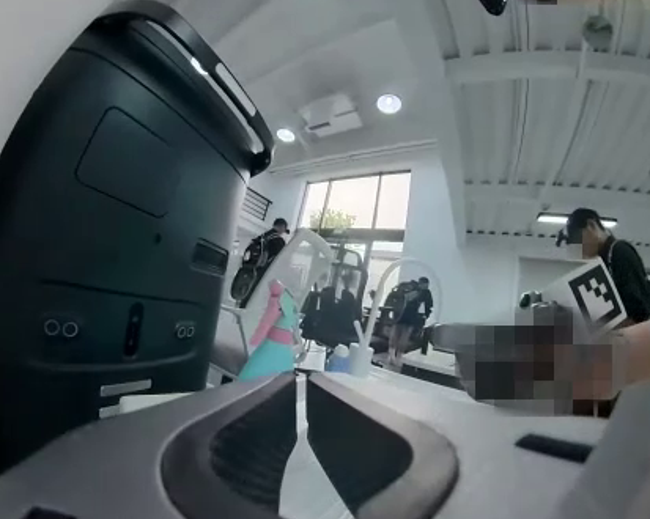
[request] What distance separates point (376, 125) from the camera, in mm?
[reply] Approx. 5106 millimeters
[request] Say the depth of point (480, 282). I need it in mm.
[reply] Approx. 3935 millimeters
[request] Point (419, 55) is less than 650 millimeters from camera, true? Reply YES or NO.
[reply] NO
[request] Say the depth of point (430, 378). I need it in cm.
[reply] Approx. 108.6 centimeters
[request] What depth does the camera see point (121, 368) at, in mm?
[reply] Approx. 277 millimeters
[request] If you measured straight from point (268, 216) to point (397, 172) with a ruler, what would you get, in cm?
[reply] Approx. 385.3 centimeters
